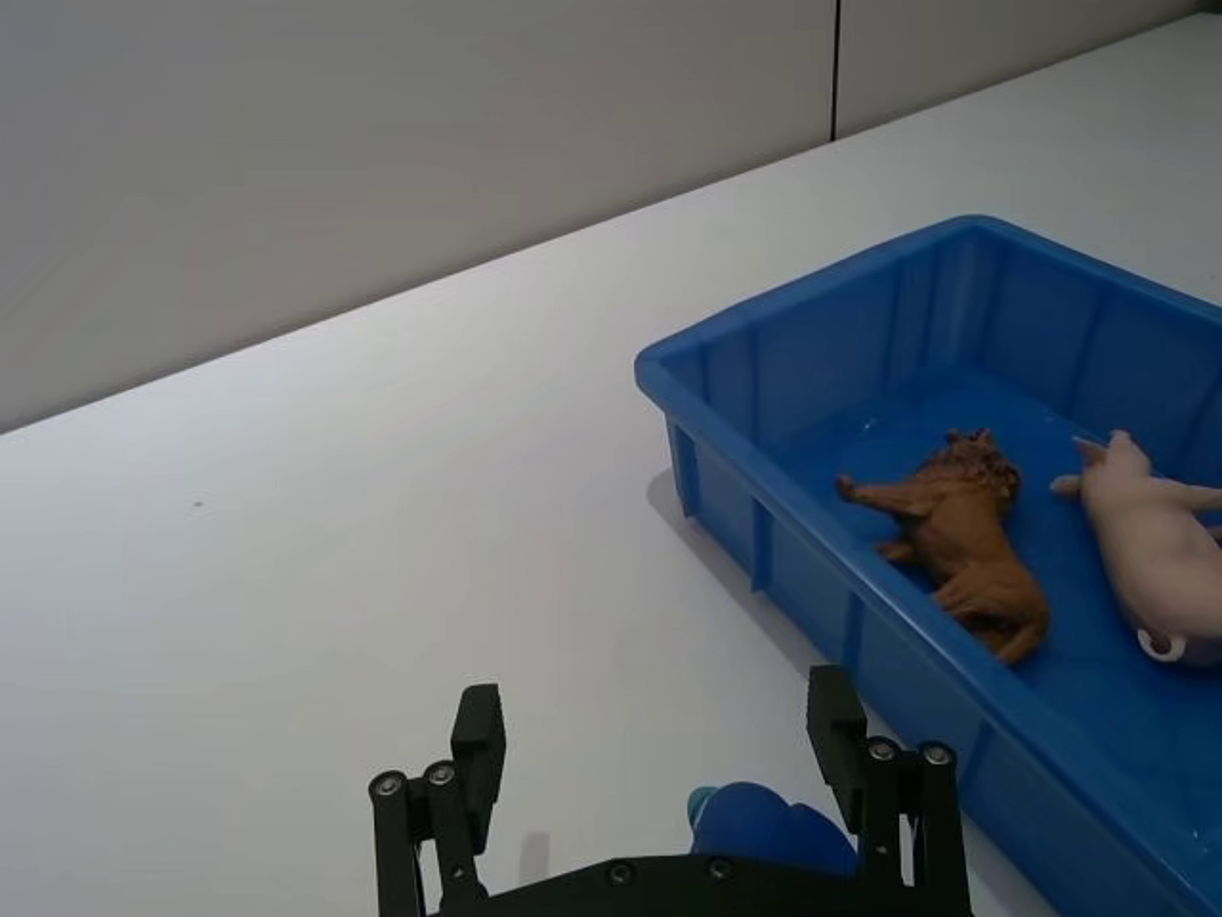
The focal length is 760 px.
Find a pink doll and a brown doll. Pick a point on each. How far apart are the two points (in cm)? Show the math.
Pink doll: at (1156, 554), depth ~ 22.9 cm
Brown doll: at (974, 545), depth ~ 24.2 cm
Difference across the image ~ 5.0 cm
Depth difference = 24.2 - 22.9 = 1.3 cm
Total distance = sqrt(difference across the image**2 + depth difference**2) = sqrt(5.0**2 + 1.3**2) = 5.2 cm
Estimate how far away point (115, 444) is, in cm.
38.3
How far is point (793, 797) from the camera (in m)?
0.22
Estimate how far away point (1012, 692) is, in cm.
15.9
